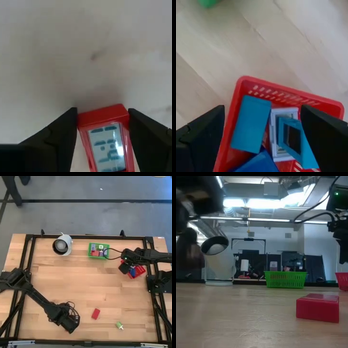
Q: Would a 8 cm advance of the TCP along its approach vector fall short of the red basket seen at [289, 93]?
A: nope
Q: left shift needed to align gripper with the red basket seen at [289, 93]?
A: nope
